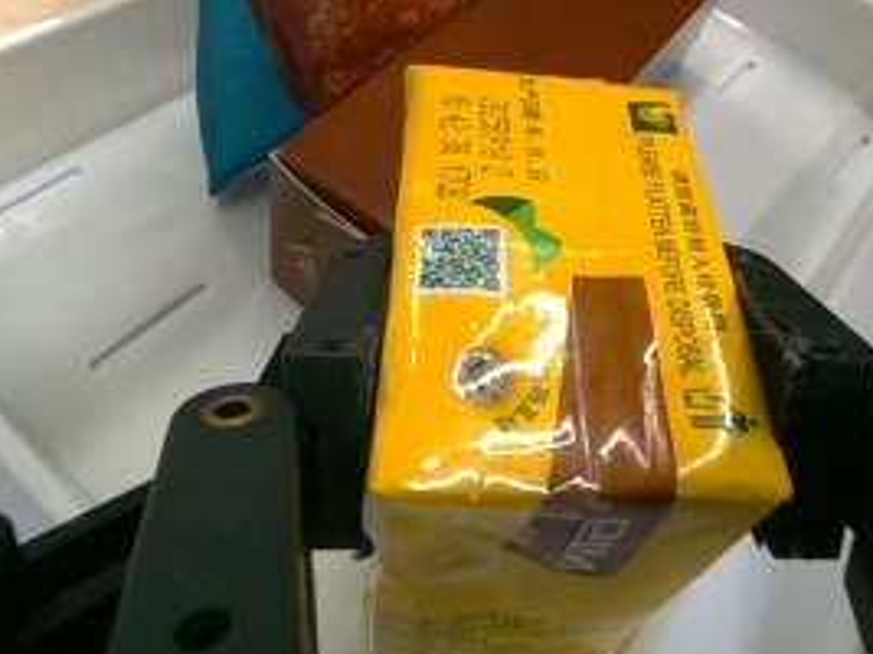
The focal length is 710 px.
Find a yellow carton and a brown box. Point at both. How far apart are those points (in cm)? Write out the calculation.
Yellow carton: pixel (577, 472), depth: about 6.6 cm
Brown box: pixel (596, 14), depth: about 20.2 cm
Gap in the image plane: about 9.8 cm
Depth gap = 20.2 - 6.6 = 13.6 cm
Straight-line distance = sqrt(gap in the image plane^2 + depth gap^2) = sqrt(9.8^2 + 13.6^2) = 16.8 cm
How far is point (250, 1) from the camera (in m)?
0.167
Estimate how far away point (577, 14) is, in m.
0.200
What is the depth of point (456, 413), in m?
0.068
